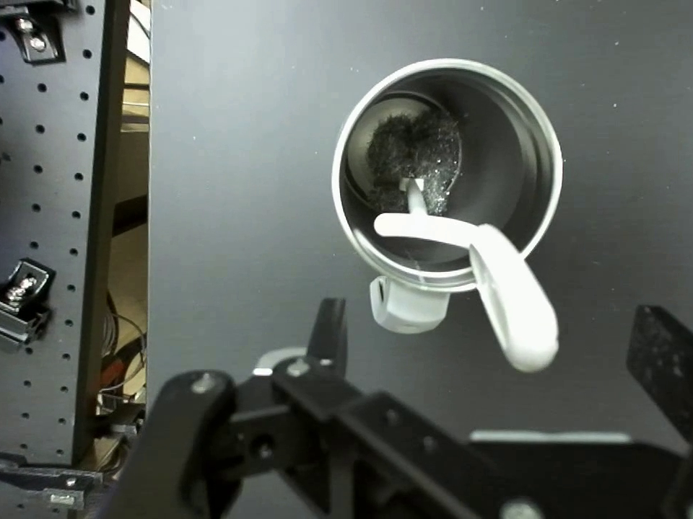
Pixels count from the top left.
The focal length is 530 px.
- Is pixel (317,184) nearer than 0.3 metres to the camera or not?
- no
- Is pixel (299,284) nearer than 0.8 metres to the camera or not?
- yes
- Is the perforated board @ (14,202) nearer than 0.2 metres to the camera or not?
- no
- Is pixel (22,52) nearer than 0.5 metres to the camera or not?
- yes
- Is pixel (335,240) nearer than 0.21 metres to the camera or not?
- no
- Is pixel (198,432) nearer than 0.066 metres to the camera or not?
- no
